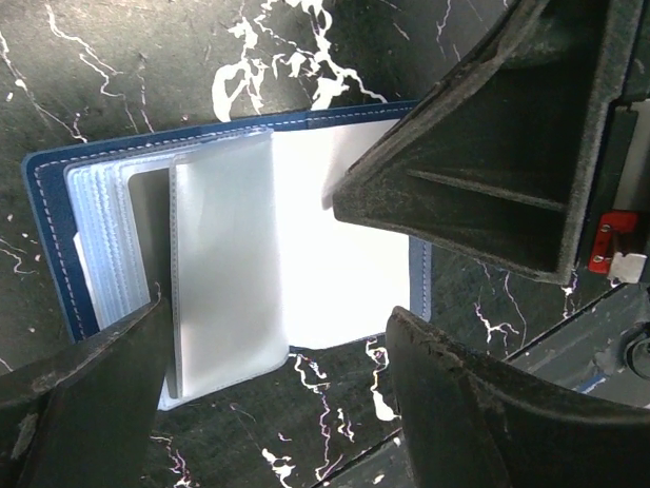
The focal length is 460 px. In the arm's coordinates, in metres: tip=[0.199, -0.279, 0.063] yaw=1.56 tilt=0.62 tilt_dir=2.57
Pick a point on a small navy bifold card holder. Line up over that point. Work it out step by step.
Small navy bifold card holder: pixel (183, 213)
Spot straight below the gripper: (253, 283)
Error right in the picture ≈ -0.024 m
Error up in the picture ≈ 0.030 m
Picture right, in the arm's axes = (cos(yaw), sin(yaw)) = (cos(1.56), sin(1.56)) = (0.011, 1.000)
Picture up, in the arm's axes = (-sin(yaw), cos(yaw)) = (-1.000, 0.011)
Move = error right * picture right + error up * picture up = -0.024 * (0.011, 1.000) + 0.030 * (-1.000, 0.011) = (-0.030, -0.024) m
Target = tip + move = (0.199, -0.279) + (-0.030, -0.024) = (0.169, -0.303) m
Length of the move = sqrt((-0.030)^2 + (-0.024)^2) = 0.038 m
Lined up already (within 0.02 m)? 0.038 >= 0.02, so no
